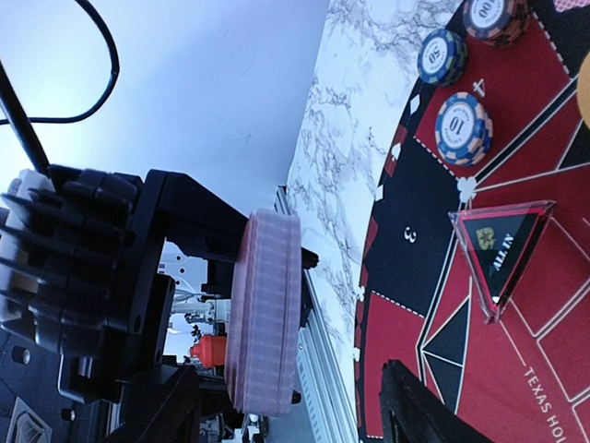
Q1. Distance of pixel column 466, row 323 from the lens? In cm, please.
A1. The camera is 15.7 cm from pixel column 466, row 323.

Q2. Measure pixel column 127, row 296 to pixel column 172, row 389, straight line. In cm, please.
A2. Estimated: 4.9 cm.

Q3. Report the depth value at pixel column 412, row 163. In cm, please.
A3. Roughly 22.4 cm from the viewpoint.

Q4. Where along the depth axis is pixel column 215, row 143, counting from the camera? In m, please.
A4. It's 0.601 m away.

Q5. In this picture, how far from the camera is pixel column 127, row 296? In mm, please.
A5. It's roughly 110 mm from the lens.

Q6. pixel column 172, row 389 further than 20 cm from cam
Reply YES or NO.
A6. NO

